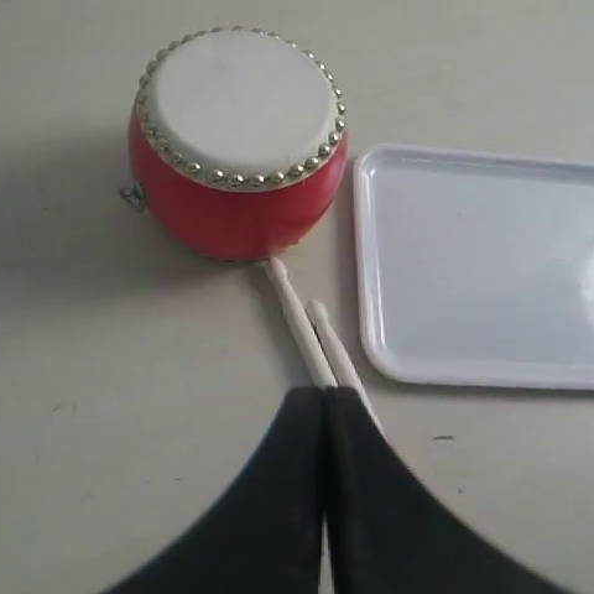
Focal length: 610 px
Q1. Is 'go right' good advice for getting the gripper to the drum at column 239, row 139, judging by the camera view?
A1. No

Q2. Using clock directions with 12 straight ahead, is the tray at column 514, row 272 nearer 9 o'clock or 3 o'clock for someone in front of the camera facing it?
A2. 9 o'clock

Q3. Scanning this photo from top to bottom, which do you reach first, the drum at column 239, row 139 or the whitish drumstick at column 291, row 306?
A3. The drum

